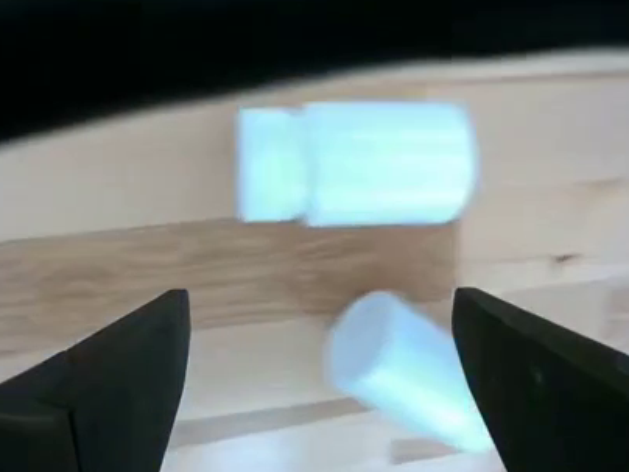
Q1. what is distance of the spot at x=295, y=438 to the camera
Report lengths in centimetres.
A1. About 23.4 cm.

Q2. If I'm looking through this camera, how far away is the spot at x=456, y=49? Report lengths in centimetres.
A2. About 18.3 cm.

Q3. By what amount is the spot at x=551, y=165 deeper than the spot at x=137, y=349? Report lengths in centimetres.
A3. About 13.3 cm.

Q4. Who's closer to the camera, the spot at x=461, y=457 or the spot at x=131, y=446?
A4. The spot at x=131, y=446.

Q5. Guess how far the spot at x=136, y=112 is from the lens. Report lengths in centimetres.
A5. About 16.9 cm.

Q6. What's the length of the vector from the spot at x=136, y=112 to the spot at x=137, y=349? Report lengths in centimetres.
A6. About 11.6 cm.

